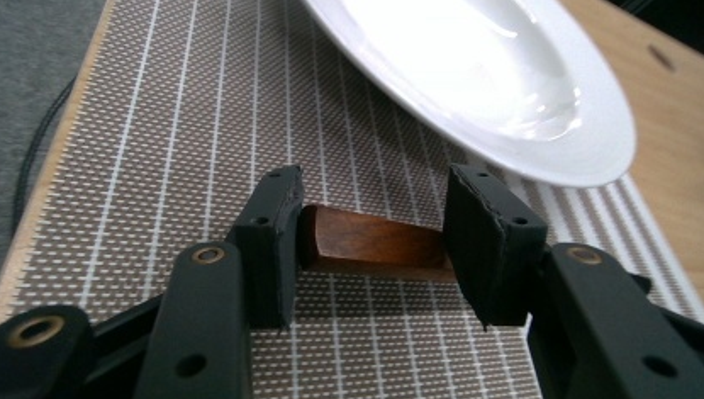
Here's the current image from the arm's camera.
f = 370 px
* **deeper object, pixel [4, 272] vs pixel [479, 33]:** pixel [479, 33]
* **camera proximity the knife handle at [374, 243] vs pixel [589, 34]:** knife handle at [374, 243]
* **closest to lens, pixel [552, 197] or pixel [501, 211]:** pixel [501, 211]
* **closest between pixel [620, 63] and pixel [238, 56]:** pixel [238, 56]
